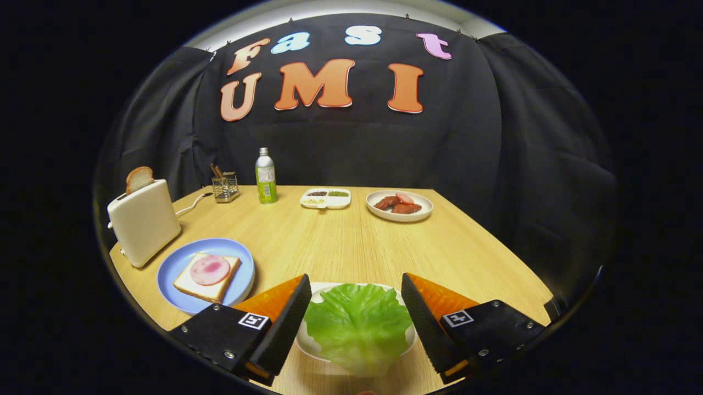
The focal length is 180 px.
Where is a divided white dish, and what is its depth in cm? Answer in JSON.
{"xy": [325, 198], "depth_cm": 57.3}
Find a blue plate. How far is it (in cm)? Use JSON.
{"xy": [241, 274], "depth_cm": 22.7}
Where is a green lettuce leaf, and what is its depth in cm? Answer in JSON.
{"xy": [357, 324], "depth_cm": 15.5}
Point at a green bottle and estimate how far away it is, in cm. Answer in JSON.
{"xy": [266, 176], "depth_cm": 51.2}
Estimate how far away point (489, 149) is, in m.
0.631
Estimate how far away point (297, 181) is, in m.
0.824
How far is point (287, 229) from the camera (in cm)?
40.7
